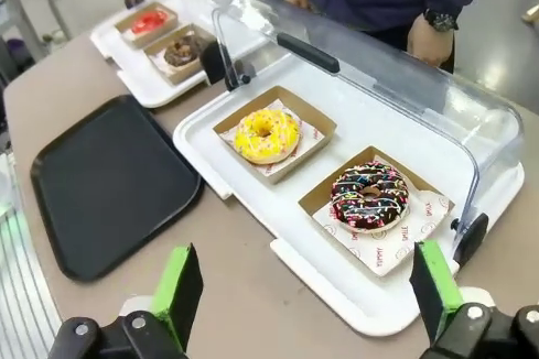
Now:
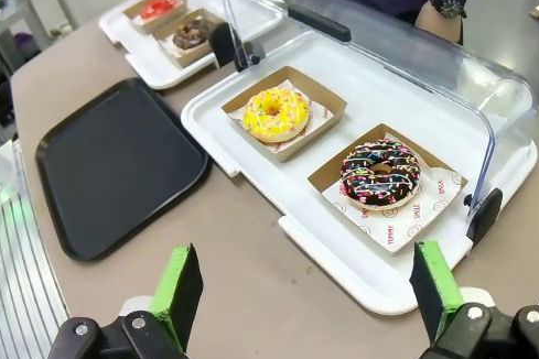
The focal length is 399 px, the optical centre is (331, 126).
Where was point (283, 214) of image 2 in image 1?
[275, 236]
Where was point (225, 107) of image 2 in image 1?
[216, 128]
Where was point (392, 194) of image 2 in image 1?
[381, 218]
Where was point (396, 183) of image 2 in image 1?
[384, 207]
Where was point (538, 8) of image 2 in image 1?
[529, 12]
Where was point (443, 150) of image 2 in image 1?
[431, 173]
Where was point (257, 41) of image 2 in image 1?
[247, 59]
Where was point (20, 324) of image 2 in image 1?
[19, 339]
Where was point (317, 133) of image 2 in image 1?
[308, 155]
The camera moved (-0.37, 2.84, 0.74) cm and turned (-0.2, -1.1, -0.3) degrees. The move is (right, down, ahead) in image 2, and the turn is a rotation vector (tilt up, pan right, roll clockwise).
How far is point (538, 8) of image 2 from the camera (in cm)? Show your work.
In image 1: (529, 12)
Lens distortion: too large to triangulate
Estimated depth ≈ 232.9 cm
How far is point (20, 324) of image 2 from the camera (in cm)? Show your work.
In image 1: (19, 339)
Lens distortion: too large to triangulate
Estimated depth ≈ 48.7 cm
